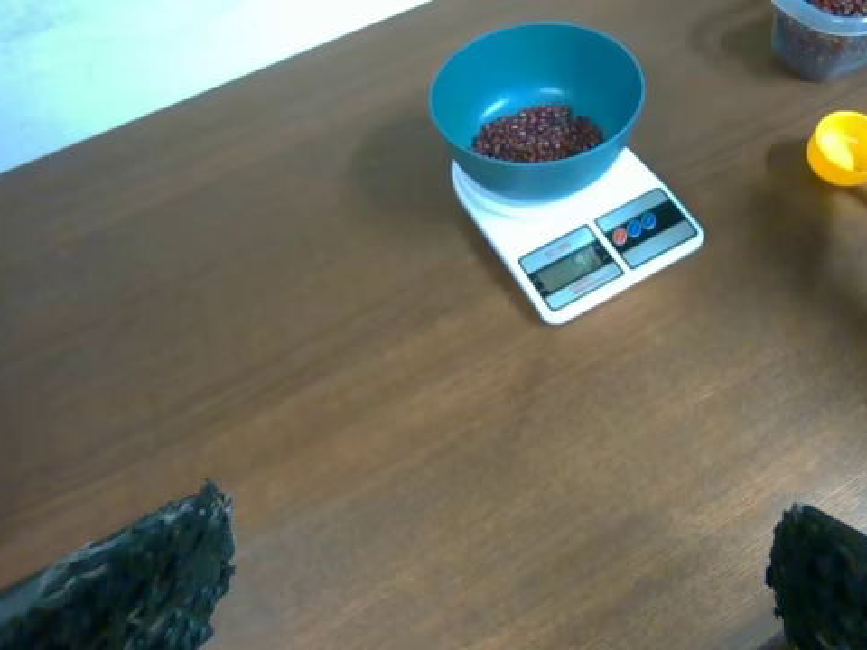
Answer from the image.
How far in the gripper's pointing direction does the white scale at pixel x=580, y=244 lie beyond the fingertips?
38.7 centimetres
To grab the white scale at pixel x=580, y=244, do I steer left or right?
right
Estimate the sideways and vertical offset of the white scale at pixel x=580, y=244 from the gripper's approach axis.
right by 5.5 centimetres, down by 7.8 centimetres
